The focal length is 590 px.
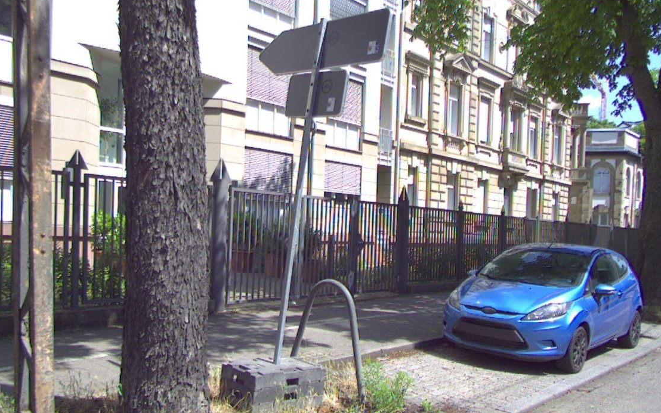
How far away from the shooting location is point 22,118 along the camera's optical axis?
9.62 ft

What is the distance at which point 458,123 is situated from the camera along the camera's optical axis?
27.9m

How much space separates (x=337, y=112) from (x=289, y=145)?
14762 mm

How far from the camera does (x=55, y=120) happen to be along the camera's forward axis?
2.90 metres

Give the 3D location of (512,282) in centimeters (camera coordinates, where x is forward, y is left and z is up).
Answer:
(788, -230, -95)

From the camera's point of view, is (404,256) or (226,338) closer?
(226,338)

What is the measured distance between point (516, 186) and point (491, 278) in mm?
25798

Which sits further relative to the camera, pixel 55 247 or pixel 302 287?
pixel 302 287

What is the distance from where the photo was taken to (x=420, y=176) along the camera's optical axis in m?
25.4

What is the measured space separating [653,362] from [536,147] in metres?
28.4

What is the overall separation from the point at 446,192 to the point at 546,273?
61.1ft

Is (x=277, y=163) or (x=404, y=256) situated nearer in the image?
(x=404, y=256)

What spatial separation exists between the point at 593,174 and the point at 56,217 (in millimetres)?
49821

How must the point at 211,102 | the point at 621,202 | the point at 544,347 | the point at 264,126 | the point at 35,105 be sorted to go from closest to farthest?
the point at 35,105 → the point at 211,102 → the point at 544,347 → the point at 264,126 → the point at 621,202

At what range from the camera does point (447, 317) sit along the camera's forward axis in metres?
7.96

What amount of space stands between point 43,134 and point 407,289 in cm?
1130

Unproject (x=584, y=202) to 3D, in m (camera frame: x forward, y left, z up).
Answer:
(48.08, -19.19, 0.20)

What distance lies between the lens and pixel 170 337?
700 cm

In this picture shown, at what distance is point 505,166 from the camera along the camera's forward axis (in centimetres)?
3116

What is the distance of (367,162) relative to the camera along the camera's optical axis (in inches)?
882

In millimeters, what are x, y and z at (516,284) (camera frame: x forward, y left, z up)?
(7766, -2319, -958)

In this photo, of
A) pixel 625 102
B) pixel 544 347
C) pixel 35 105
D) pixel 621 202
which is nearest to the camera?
pixel 35 105

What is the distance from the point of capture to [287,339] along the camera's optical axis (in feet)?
24.2
